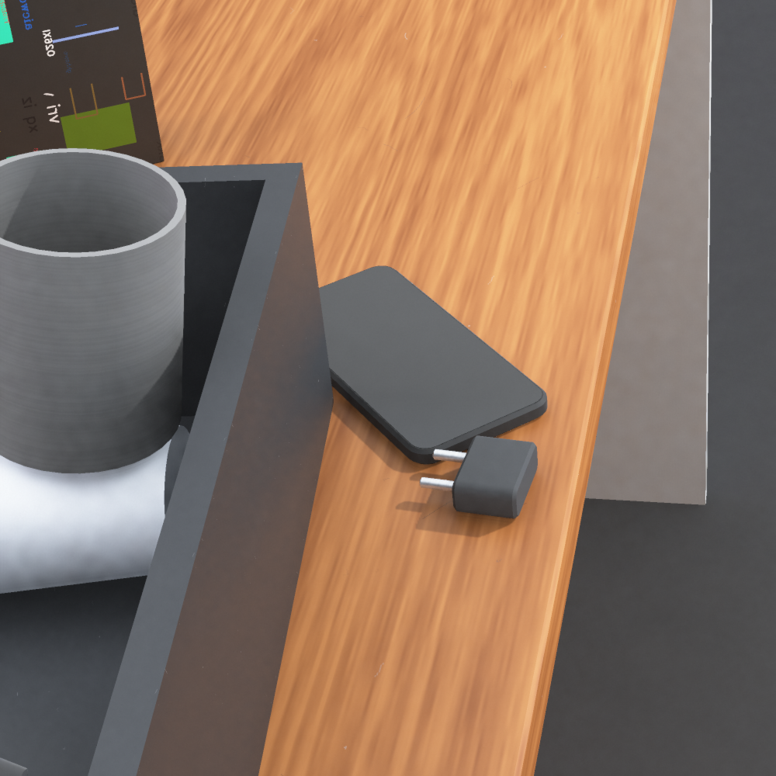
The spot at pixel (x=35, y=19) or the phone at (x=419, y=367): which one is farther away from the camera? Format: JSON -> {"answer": "spot at pixel (x=35, y=19)"}
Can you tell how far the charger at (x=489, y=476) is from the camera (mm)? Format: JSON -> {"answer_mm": 757}
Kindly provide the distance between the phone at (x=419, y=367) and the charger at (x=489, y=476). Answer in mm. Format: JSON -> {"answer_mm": 94}
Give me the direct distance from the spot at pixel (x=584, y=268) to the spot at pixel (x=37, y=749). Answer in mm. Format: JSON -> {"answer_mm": 369}
